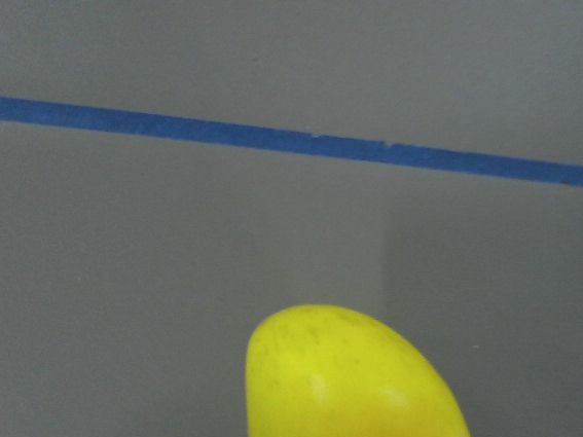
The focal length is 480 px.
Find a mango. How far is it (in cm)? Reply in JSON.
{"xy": [353, 415], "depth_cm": 14.2}
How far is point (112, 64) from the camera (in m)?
0.21
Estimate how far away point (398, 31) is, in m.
0.22
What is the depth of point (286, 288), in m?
0.21
